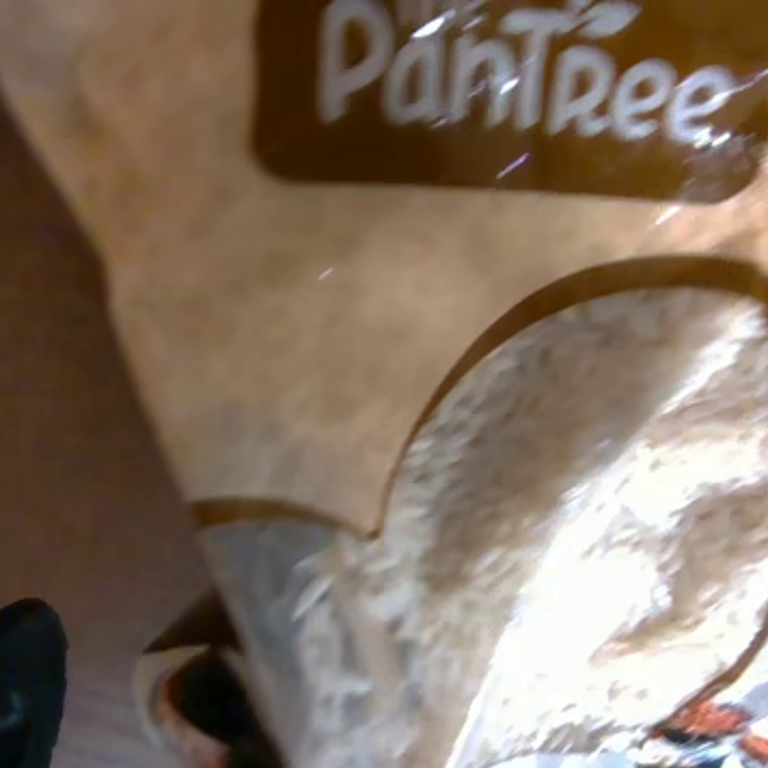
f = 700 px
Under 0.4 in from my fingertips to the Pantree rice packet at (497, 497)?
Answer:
no
